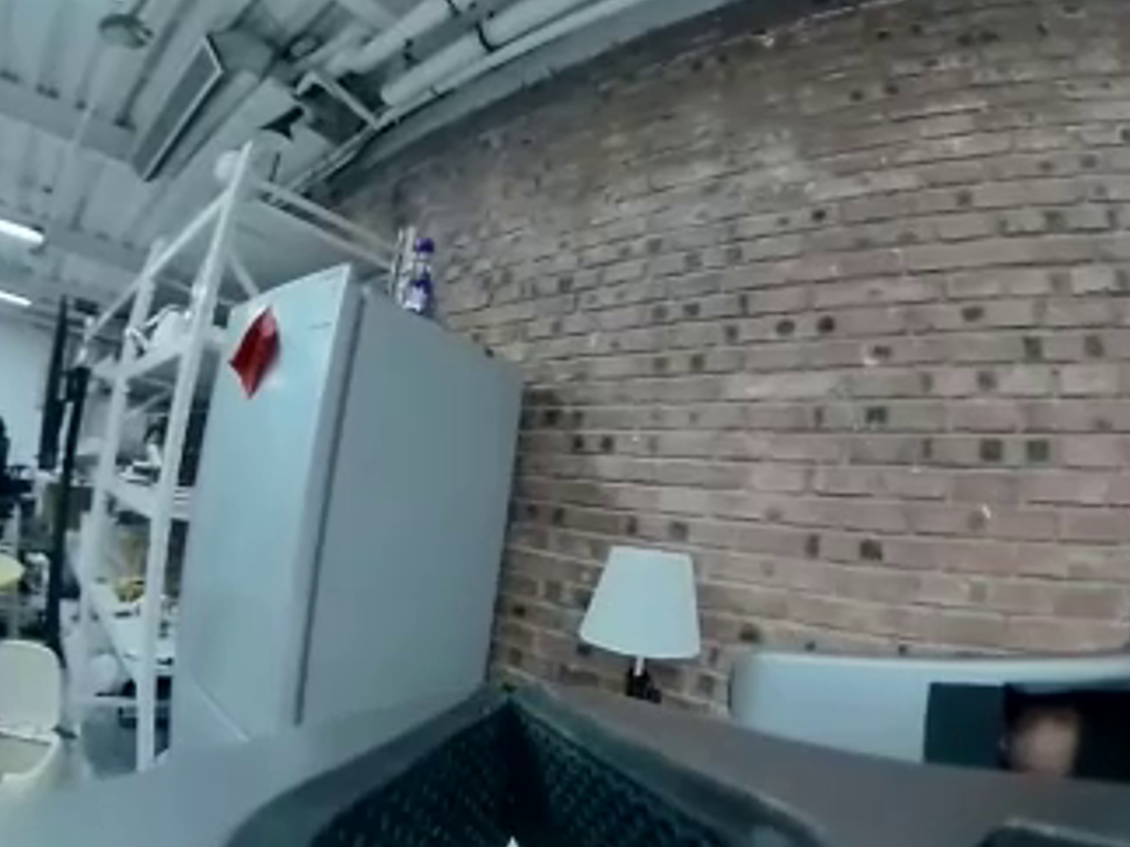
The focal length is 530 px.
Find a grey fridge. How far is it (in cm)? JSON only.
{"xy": [348, 505], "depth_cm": 88.6}
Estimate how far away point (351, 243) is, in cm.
156.4
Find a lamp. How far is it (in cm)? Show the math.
Pixel: (645, 600)
Opposite edges: (582, 624), (697, 624)
Size in pixels = 697 − 582 = 115 px
True size ≈ 19.6 cm
Depth = focal length × true size / size in pixels = 530 × 19.6 / 115 = 90.3 cm
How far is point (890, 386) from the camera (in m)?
0.809
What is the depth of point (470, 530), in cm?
112.2
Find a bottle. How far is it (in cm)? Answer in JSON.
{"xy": [418, 299], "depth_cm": 108.7}
